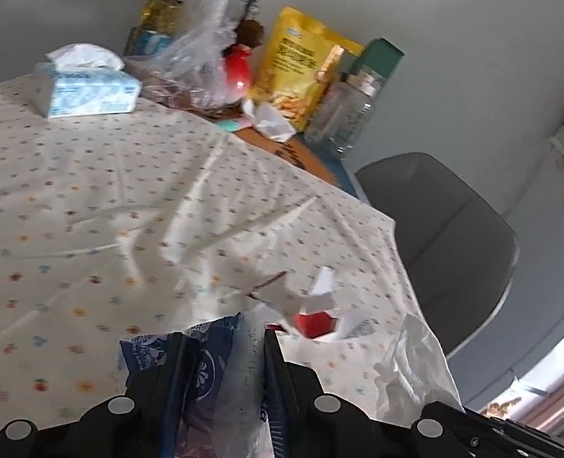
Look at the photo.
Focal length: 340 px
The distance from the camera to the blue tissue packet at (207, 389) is 9 cm.
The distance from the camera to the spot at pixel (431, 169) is 82 cm.
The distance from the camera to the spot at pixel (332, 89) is 79 cm.
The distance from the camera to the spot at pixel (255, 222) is 38 cm.
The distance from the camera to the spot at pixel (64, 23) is 80 cm.
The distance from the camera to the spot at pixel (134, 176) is 33 cm.
